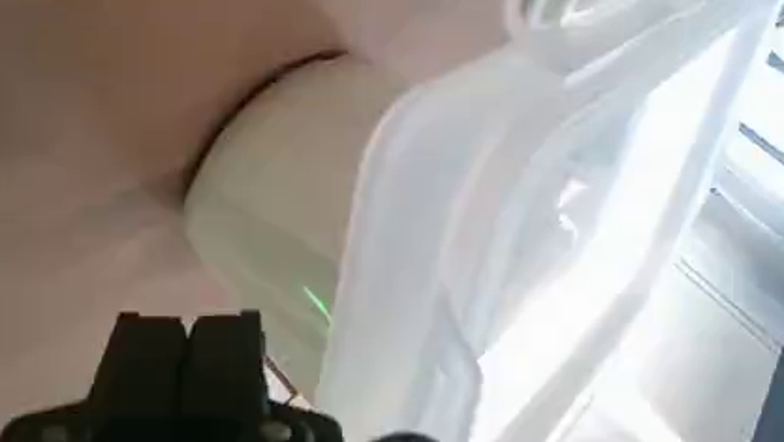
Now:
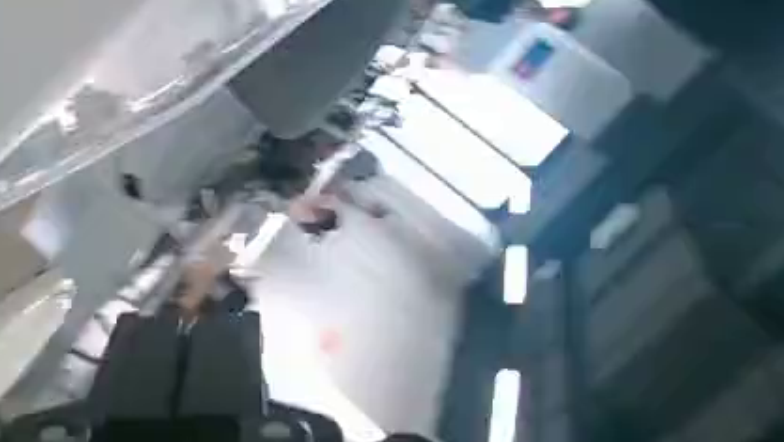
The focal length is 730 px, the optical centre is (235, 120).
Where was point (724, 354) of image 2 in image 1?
out of view
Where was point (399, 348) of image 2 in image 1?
[715, 348]
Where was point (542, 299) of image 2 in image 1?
out of view
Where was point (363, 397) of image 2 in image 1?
[664, 395]
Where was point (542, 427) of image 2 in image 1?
out of view
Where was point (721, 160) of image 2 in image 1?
out of view
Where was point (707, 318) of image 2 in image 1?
out of view
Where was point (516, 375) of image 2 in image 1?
out of view
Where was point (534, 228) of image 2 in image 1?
out of view
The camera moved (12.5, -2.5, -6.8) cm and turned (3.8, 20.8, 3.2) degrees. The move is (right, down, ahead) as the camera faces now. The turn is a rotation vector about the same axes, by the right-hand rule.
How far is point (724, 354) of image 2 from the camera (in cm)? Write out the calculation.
Match in image 1: out of view, so can't triangulate
Depth ≈ 416.1 cm
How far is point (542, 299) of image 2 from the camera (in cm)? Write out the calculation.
Match in image 1: out of view, so can't triangulate
Depth ≈ 606.8 cm
